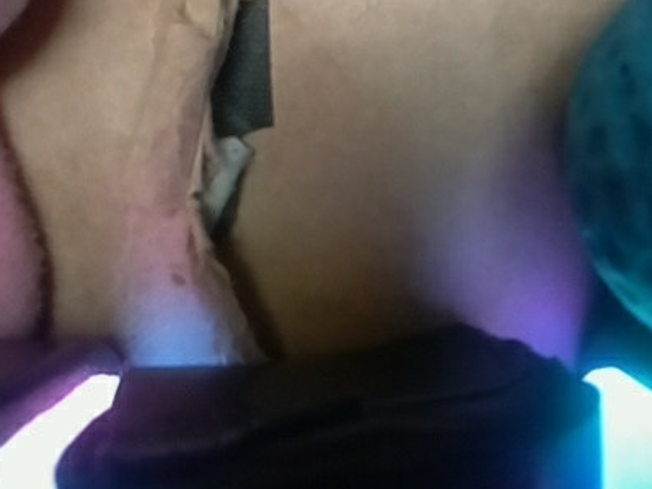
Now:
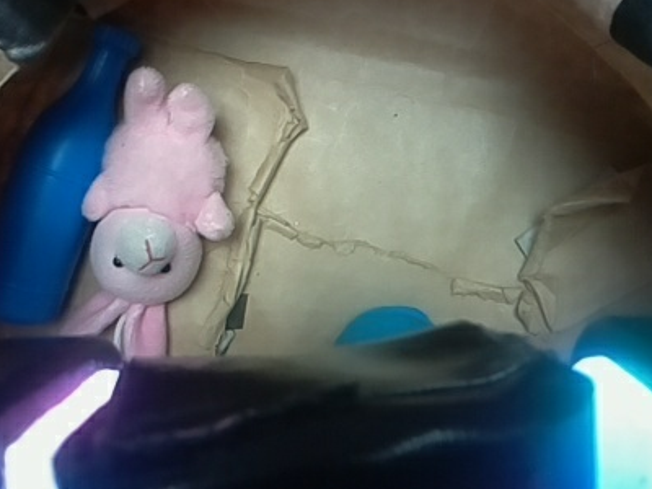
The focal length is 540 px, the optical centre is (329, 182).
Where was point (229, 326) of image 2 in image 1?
[225, 126]
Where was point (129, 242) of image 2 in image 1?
out of view
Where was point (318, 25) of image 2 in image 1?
out of view
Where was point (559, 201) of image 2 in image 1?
out of view
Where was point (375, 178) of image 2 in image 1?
out of view
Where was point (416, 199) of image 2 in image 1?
out of view
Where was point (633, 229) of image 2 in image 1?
out of view
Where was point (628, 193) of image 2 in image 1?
out of view
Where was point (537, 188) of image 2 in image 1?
out of view
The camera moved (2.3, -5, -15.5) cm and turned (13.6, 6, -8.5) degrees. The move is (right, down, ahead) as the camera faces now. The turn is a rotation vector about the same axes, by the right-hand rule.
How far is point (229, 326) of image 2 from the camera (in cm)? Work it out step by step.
Same point in image 1: (225, 126)
Lens distortion: small
With the camera's turn undone = (225, 126) rotated by (-13.6, -6, 8.5) degrees = (165, 235)
Disparity in y = 235 - 326 = -91 px
Pixels from centre = 235 - 182 = 53 px
Depth = (focal length * move down - pixels from centre * move ahead) / disparity = (540 * (-5) - 53 * (-15.5)) / (-91) = (-2700 - (-821.5)) / (-91) = -1878.5 / (-91) = 20.6 cm
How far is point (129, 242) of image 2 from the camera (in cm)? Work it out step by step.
Same point in image 1: out of view, so can't triangulate
Depth by eye: about 17.6 cm
